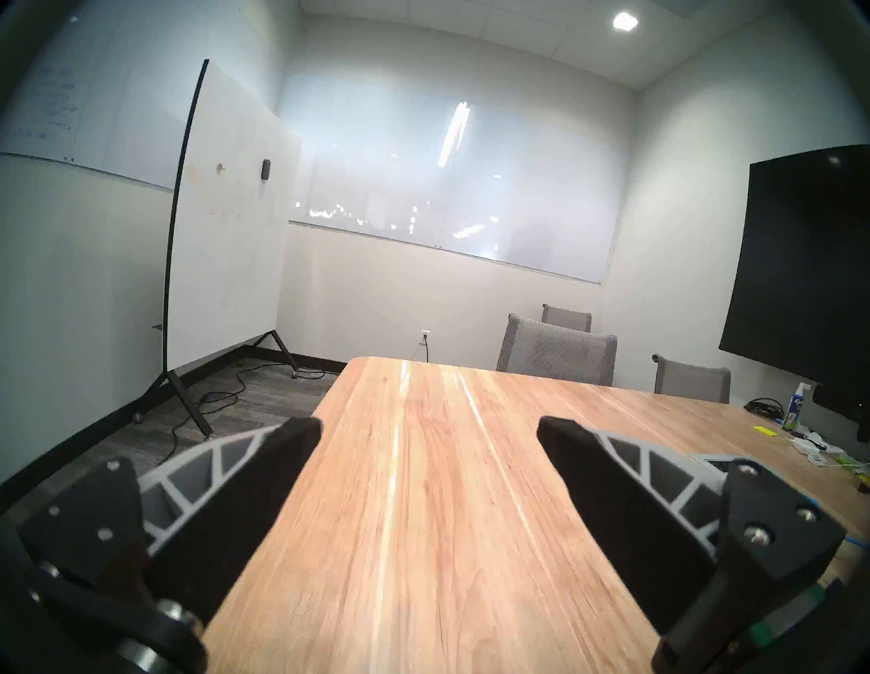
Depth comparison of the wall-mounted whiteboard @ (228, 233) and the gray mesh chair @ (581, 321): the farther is the gray mesh chair.
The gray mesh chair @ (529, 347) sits 1.325 m from the camera.
